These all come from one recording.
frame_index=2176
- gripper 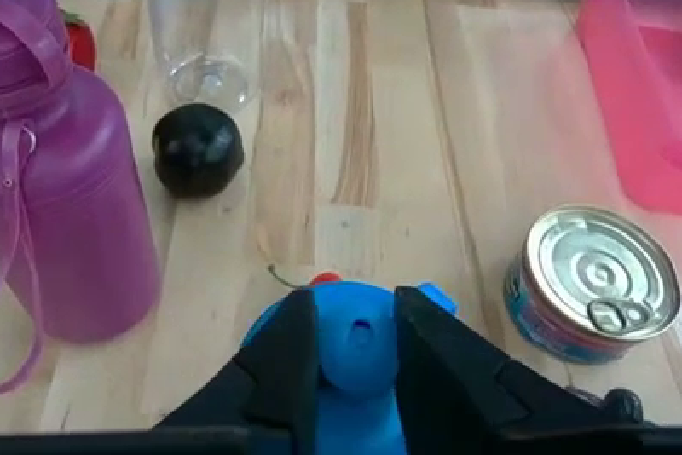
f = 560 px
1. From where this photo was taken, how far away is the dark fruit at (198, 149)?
32.7cm.
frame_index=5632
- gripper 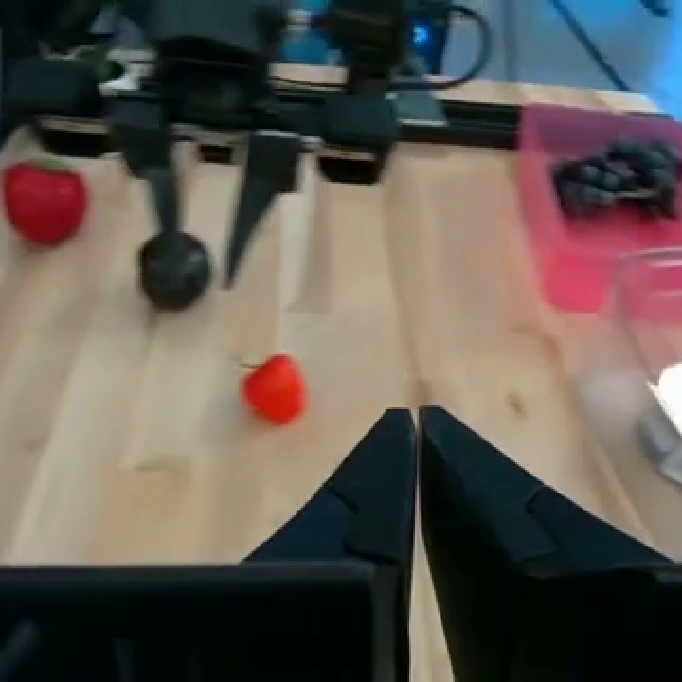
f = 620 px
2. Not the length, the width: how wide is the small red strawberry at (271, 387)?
3.9cm.
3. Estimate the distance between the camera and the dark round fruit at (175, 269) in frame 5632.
43.9cm.
